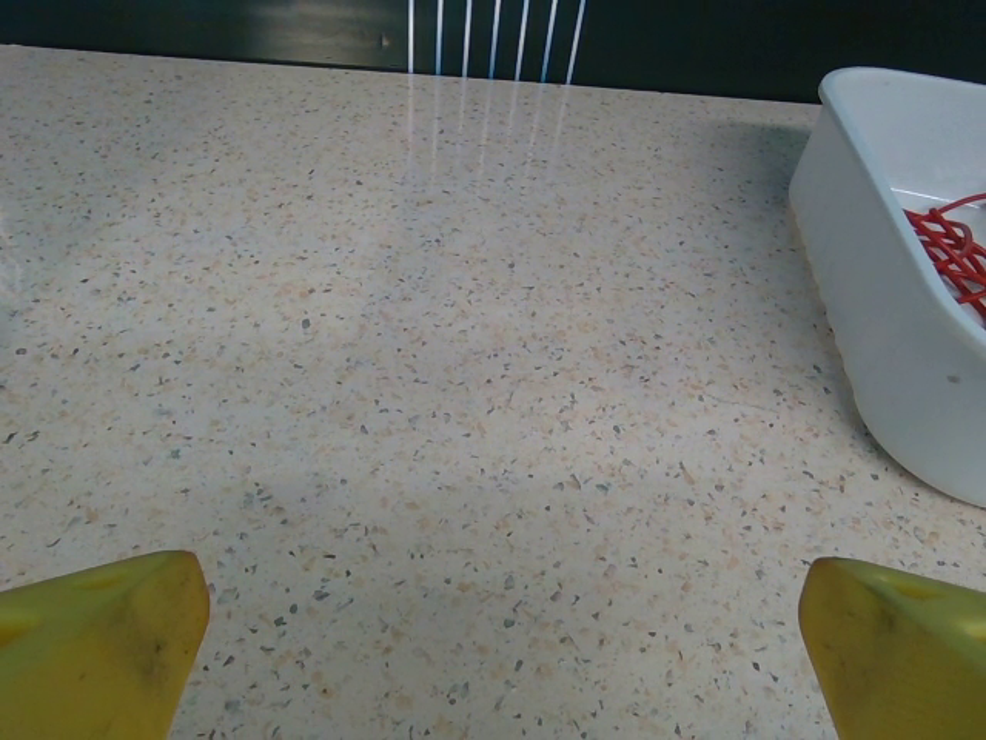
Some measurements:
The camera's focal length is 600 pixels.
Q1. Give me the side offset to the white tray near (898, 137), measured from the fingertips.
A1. Roughly 221 millimeters right for the white tray near (898, 137).

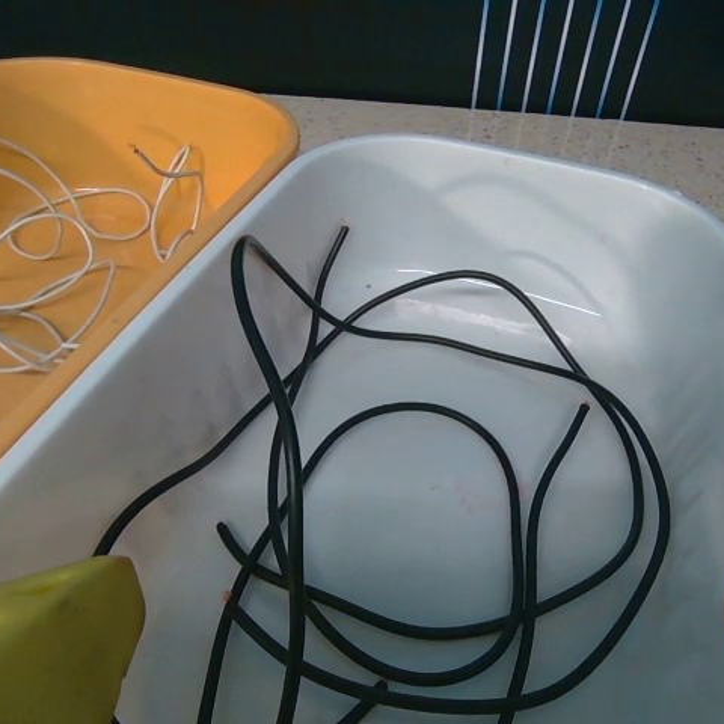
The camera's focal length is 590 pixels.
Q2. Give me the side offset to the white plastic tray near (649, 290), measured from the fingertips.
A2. Roughly 86 millimeters right for the white plastic tray near (649, 290).

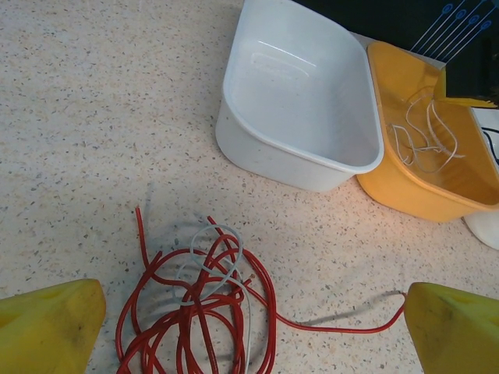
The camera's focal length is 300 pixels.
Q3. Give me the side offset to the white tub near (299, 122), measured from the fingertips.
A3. Roughly 52 millimeters right for the white tub near (299, 122).

